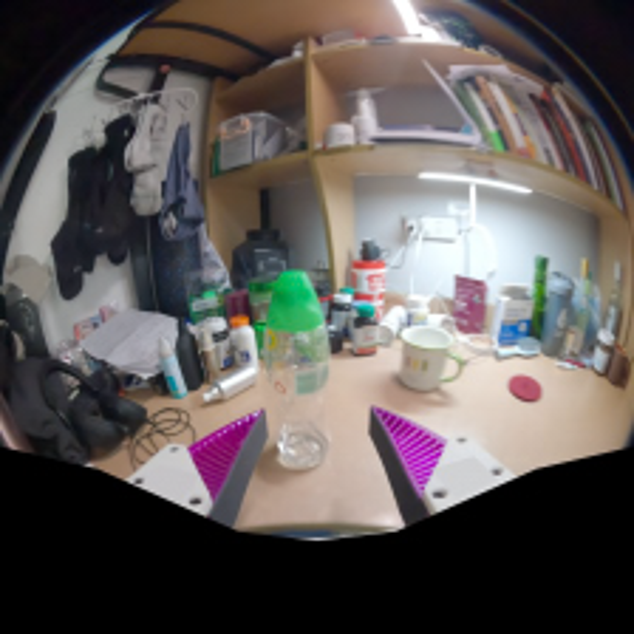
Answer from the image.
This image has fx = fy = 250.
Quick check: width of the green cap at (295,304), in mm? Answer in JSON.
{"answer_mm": 41}
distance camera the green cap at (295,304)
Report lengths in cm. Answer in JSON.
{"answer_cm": 21.7}
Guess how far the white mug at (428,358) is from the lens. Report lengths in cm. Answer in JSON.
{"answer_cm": 37.5}
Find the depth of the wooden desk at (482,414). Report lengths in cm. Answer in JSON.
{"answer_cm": 31.3}
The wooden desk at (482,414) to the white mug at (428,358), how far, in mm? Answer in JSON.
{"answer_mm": 142}
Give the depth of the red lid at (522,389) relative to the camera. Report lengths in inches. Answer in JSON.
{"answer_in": 13.4}
